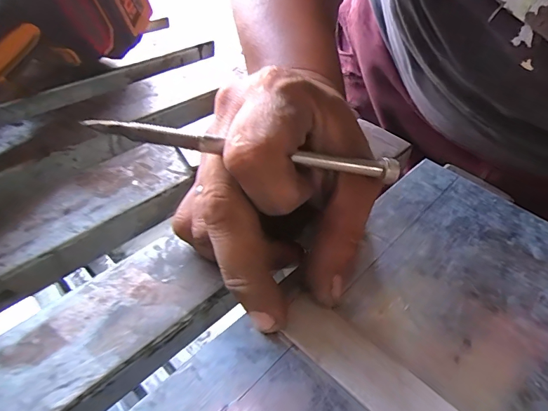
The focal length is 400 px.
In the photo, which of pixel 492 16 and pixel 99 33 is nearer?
pixel 492 16

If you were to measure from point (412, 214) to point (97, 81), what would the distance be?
272mm

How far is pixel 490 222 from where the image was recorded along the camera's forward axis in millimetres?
242

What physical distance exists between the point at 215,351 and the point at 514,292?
153mm

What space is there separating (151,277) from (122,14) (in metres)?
0.23

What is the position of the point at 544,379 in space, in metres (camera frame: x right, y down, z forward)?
(0.117, 0.075, 0.171)

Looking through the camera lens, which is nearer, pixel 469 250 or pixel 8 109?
pixel 469 250

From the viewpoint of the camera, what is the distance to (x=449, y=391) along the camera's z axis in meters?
0.16

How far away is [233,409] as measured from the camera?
6.02 inches

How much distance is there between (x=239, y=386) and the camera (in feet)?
0.52

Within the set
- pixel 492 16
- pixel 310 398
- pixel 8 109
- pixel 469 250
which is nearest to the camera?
pixel 310 398

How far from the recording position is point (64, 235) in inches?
8.10

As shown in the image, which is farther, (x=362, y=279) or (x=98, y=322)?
(x=362, y=279)

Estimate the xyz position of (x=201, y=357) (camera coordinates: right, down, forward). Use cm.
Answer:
(-3.0, 6.4, 16.6)

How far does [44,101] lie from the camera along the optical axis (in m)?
0.31

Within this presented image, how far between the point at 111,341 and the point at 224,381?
0.05 metres

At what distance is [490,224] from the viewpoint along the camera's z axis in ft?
0.79

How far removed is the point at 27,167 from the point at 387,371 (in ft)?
0.77

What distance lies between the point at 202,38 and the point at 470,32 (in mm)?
2400

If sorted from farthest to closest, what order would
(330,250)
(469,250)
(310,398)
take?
(469,250) → (330,250) → (310,398)

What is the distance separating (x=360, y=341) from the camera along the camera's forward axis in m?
0.17

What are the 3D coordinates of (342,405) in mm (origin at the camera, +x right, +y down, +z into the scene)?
(27, 79, 156)

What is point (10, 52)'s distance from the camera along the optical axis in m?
0.24
